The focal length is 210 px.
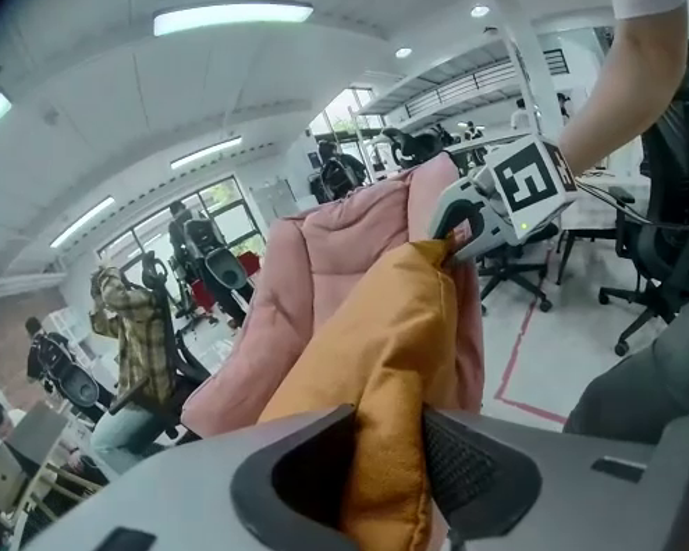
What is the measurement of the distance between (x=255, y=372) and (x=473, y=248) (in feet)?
1.857

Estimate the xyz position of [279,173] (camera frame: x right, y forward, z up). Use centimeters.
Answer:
(-169.3, 518.2, 259.3)

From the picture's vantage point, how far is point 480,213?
22.4 centimetres

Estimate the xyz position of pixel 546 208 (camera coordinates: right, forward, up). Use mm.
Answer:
(175, 134, 68)

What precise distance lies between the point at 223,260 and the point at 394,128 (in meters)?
1.980

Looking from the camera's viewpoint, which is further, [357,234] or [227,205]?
[227,205]

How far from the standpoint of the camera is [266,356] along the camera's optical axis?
55.3 centimetres

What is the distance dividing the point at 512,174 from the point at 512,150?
2.3 cm

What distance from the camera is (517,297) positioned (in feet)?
3.402

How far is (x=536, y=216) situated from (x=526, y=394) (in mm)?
881

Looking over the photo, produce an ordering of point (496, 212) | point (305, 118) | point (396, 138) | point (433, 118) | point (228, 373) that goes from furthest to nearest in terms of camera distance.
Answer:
point (305, 118) > point (433, 118) > point (396, 138) > point (228, 373) > point (496, 212)

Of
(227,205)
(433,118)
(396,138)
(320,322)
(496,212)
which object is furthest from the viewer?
(227,205)

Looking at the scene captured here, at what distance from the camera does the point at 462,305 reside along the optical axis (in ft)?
0.907

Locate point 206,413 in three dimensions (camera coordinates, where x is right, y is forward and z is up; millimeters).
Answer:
(-343, 407, -314)

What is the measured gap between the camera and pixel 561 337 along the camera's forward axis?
0.664 meters

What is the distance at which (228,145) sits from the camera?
127.56 inches

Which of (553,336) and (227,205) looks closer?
(553,336)

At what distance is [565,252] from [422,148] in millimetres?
1123

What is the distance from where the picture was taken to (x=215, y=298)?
7.649ft

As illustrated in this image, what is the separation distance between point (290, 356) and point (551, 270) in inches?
66.61

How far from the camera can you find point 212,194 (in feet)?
15.457

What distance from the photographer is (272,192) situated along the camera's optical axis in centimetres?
484.6

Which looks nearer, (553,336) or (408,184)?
(408,184)
